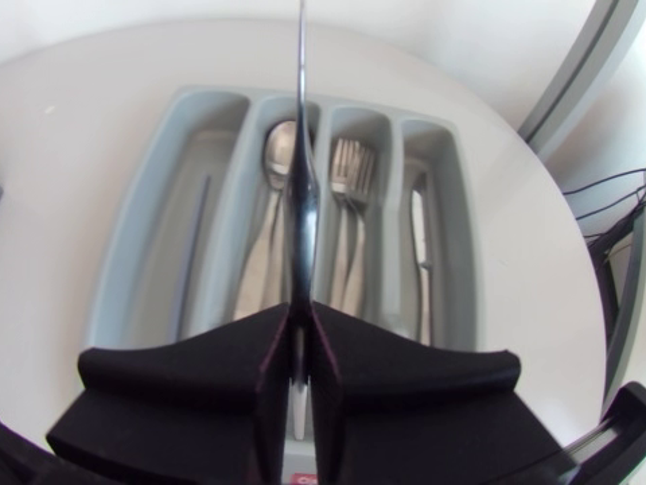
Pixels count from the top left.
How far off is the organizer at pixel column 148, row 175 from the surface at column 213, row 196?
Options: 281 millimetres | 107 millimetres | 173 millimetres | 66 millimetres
66 millimetres
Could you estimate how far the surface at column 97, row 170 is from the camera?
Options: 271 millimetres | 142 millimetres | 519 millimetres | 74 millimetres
271 millimetres
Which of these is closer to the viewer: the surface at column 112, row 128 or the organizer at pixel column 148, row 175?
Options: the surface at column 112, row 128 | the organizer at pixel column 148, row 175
the organizer at pixel column 148, row 175
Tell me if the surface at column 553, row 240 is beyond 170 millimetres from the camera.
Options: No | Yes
Yes
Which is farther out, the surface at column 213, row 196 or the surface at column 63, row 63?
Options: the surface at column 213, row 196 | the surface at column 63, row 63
the surface at column 63, row 63
